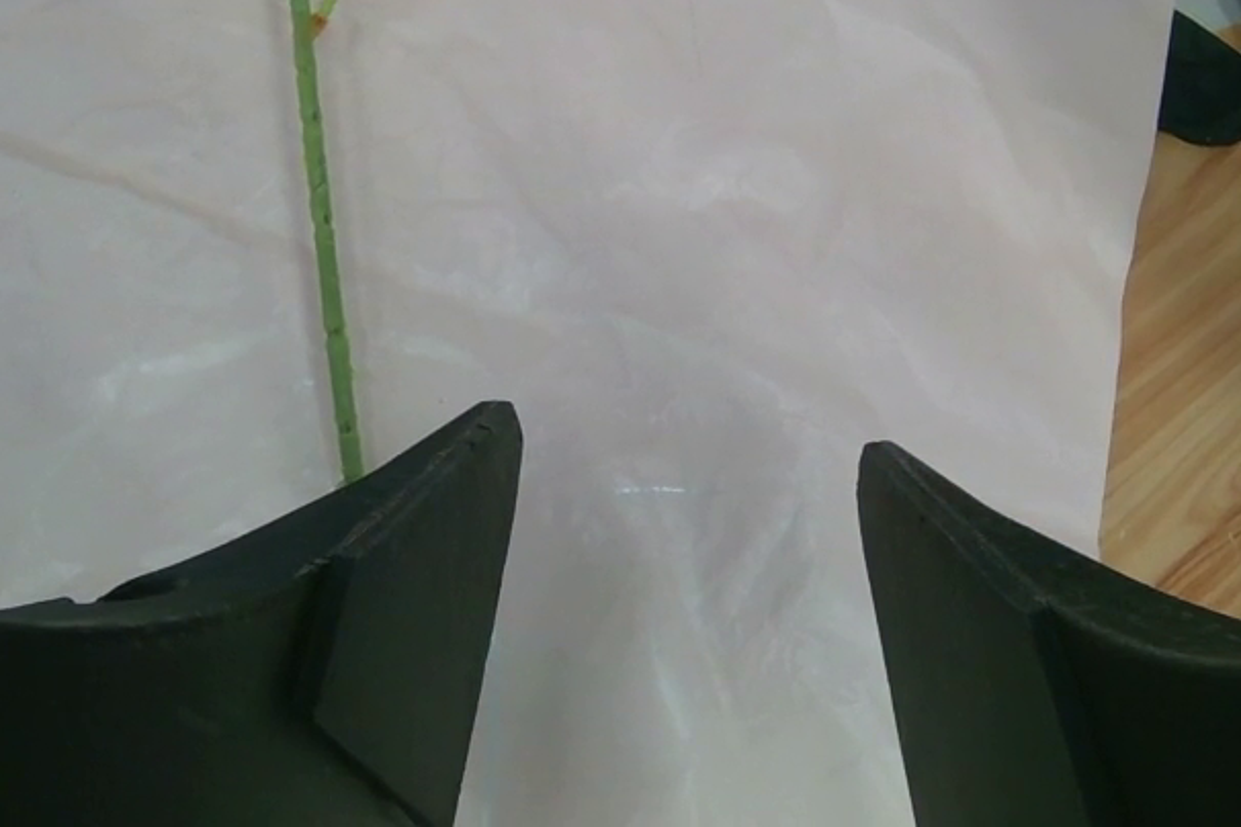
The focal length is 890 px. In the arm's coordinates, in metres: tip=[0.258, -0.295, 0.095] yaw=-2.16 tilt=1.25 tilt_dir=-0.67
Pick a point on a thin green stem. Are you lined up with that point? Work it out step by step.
Thin green stem: at (340, 375)
Spot straight below the gripper: (604, 531)
Error right in the image ≈ -0.069 m
Error up in the image ≈ 0.035 m
Image right, in the arm's axes = (cos(yaw), sin(yaw)) = (cos(-2.16), sin(-2.16)) = (-0.556, -0.831)
Image up, in the arm's axes = (-sin(yaw), cos(yaw)) = (0.831, -0.556)
Move = error right * image right + error up * image up = -0.069 * (-0.556, -0.831) + 0.035 * (0.831, -0.556) = (0.067, 0.038) m
Target = tip + move = (0.258, -0.295) + (0.067, 0.038) = (0.325, -0.257) m
Distance to move = sqrt(0.067^2 + 0.038^2) = 0.077 m
Lined up (within 0.02 m)? 0.077 >= 0.02, so no
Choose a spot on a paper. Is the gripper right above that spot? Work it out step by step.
Paper: at (744, 78)
Spot straight below the gripper: (604, 531)
Error right in the image ≈ 0.035 m
Error up in the image ≈ 0.140 m
Image right, in the arm's axes = (cos(yaw), sin(yaw)) = (cos(-2.16), sin(-2.16)) = (-0.556, -0.831)
Image up, in the arm's axes = (-sin(yaw), cos(yaw)) = (0.831, -0.556)
Move = error right * image right + error up * image up = 0.035 * (-0.556, -0.831) + 0.140 * (0.831, -0.556) = (0.097, -0.107) m
Target = tip + move = (0.258, -0.295) + (0.097, -0.107) = (0.355, -0.402) m
Distance to move = sqrt(0.097^2 + (-0.107)^2) = 0.144 m
Lined up (within 0.02 m)? 0.144 >= 0.02, so no
